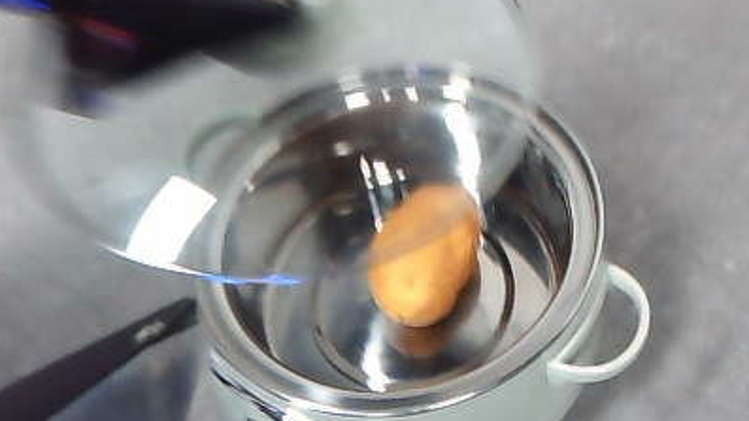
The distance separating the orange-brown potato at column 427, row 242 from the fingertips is thirty-eight centimetres.
